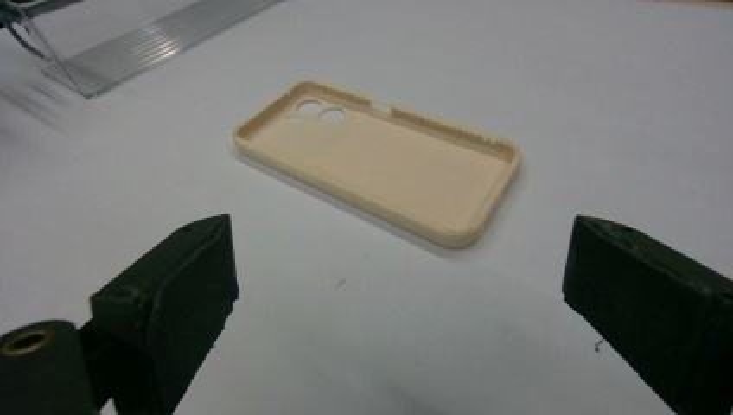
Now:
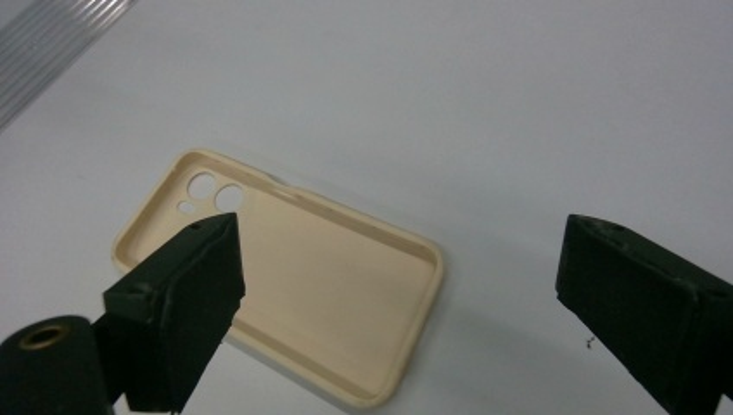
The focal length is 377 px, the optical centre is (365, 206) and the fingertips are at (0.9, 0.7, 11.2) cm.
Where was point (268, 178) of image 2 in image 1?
[368, 102]
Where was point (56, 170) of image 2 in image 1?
[188, 92]
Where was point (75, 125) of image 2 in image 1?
[207, 69]
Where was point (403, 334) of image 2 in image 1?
[482, 204]
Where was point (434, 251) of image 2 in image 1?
[512, 148]
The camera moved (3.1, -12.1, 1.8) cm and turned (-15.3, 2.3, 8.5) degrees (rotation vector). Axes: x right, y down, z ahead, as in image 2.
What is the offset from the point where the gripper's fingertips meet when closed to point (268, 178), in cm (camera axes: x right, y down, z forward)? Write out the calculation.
Match in image 1: (368, 102)
Lens distortion: small
Corrected for the turn = (368, 102) rotated by (15.3, -2.3, -8.5) degrees = (327, -16)
Disparity in y = -16 - 178 = -194 px
Pixels from centre = -16 - 206 = -222 px
Depth = (focal length * move down - pixels from centre * move ahead) / disparity = (377 * (-12.1) - (-222) * 1.8) / (-194) = (-4561.7 - (-399.6)) / (-194) = -4162.1 / (-194) = 21.5 cm
Right of the camera = (x - centre x) * depth / focal length = (268 - 365) * 21.5 / 377 = -5.5 cm
Down from the camera = (y - centre y) * depth / focal length = (178 - 206) * 21.5 / 377 = -1.6 cm
Offset = (right, down, depth) - fingertips = (-5.5, -1.6, 21.5) - (0.9, 0.7, 11.2) = (-6.4, -2.3, 10.3) cm
Would closing now pinch that exact spot? no
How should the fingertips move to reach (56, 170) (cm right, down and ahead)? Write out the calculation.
Match in image 1: (188, 92)
Lens distortion: small
Corrected for the turn = (188, 92) rotated by (15.3, -2.3, -8.5) degrees = (121, 0)
Disparity in y = 0 - 170 = -170 px
Pixels from centre = 0 - 206 = -206 px
Depth = (focal length * move down - pixels from centre * move ahead) / disparity = (377 * (-12.1) - (-206) * 1.8) / (-170) = (-4561.7 - (-370.8)) / (-170) = -4190.9 / (-170) = 24.7 cm
Right of the camera: about -20.5 cm
Down from the camera: about -2.4 cm
Offset = (right, down, depth) - fingertips = (-20.5, -2.4, 24.7) - (0.9, 0.7, 11.2) = (-21.4, -3.1, 13.5) cm
Would closing now pinch that exact spot? no
